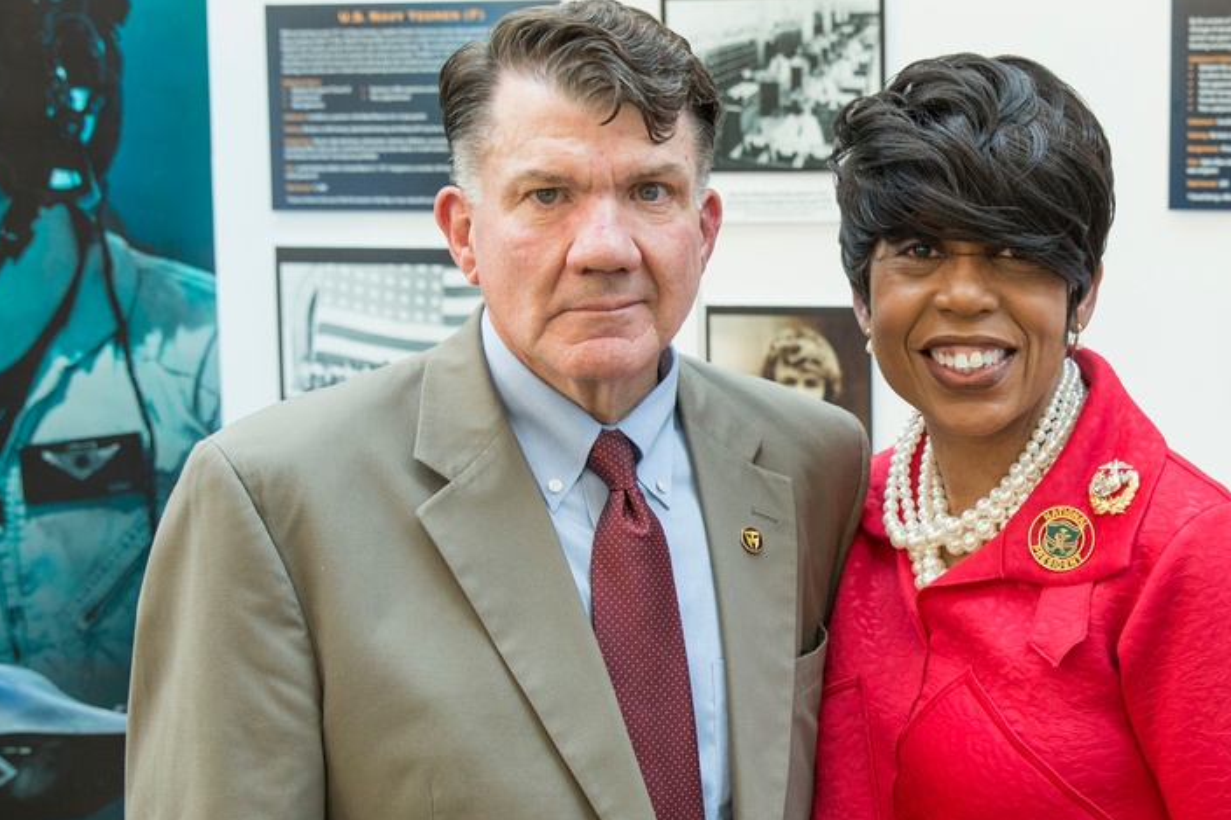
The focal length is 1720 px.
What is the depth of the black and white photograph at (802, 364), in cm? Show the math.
Edge pixels: (706, 360), (871, 360)
True span ≈ 37.8 cm
Span in pixels = 871 - 706 = 165 px
Distance from the camera = focal length * true span / span in pixels = 1720 * 37.8 / 165 = 394.0 cm
